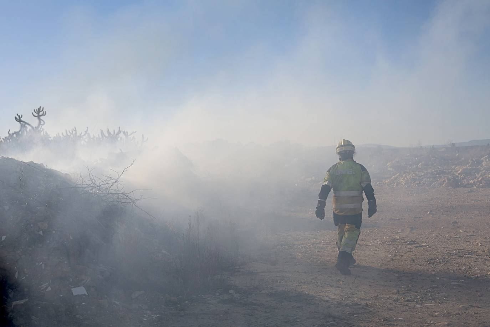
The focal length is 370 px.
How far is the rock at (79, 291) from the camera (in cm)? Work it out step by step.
Endpoints: (71, 291), (86, 290)
Real span ≈ 16.4 cm
Span in pixels = √((86 - 71)² + (291 - 290)²) = 15 px
Depth = focal length · real span / span in pixels = 370 · 16.4 / 15 = 404.5 cm
